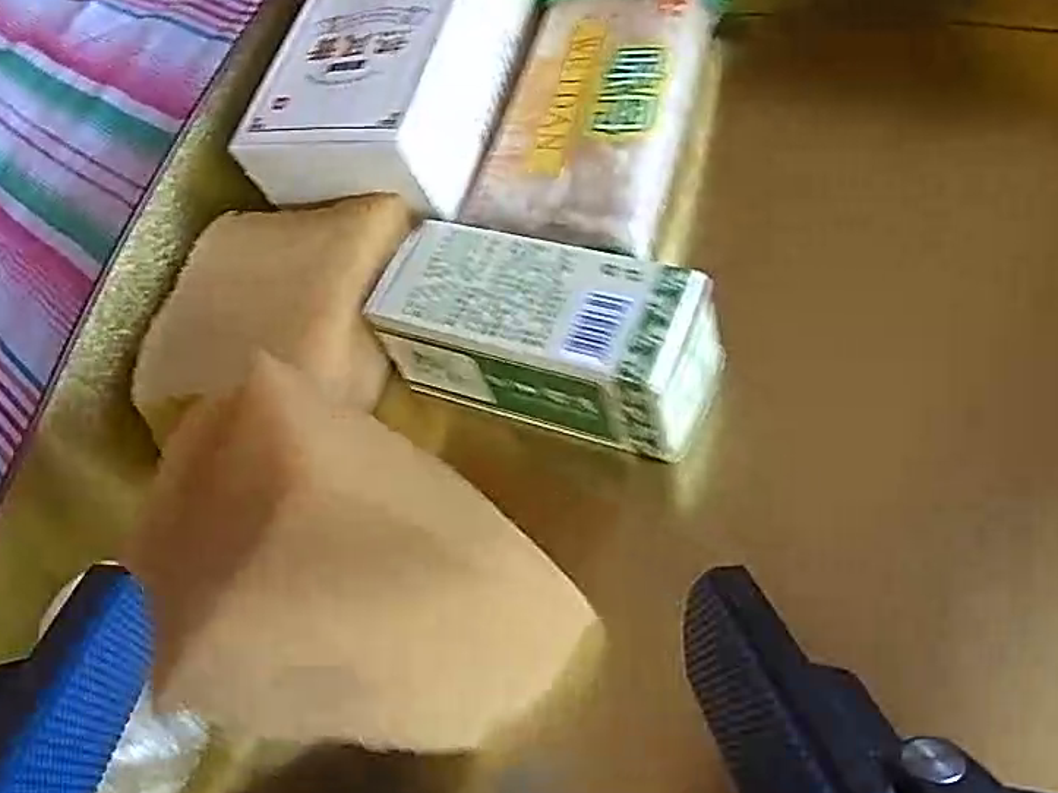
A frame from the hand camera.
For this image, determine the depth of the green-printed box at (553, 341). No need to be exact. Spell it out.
eighteen centimetres
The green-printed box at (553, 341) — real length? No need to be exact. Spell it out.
eight centimetres
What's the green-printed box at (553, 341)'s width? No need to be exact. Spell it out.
four centimetres
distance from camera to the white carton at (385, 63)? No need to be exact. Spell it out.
twenty-two centimetres
